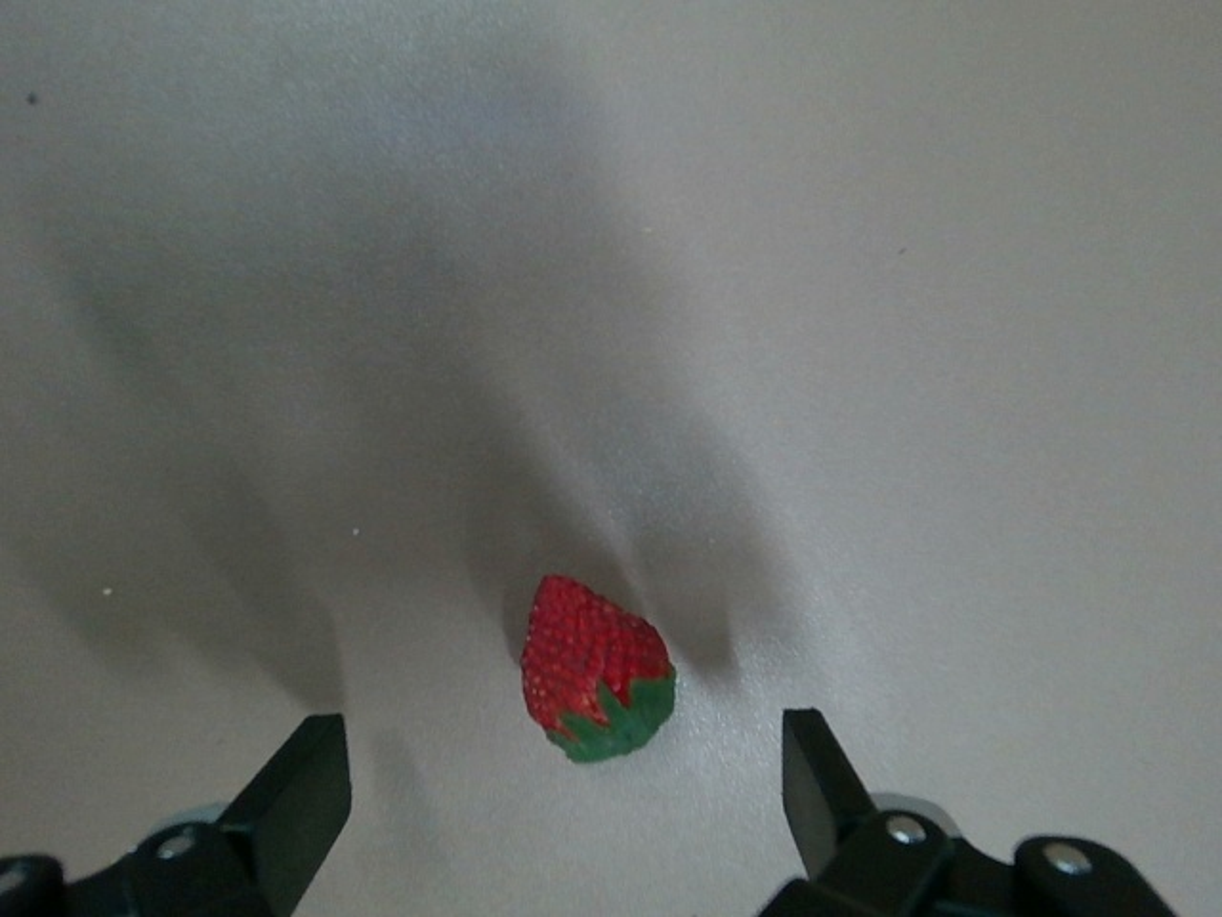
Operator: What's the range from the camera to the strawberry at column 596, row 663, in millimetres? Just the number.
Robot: 144
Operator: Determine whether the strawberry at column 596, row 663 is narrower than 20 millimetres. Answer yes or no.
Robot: no
